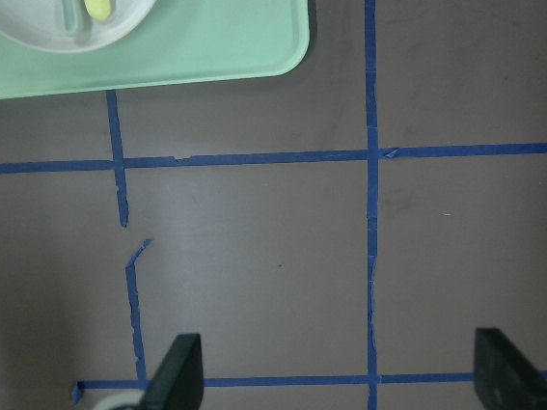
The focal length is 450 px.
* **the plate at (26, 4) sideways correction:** 10.4 inches to the left
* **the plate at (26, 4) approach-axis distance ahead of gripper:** 10.3 inches
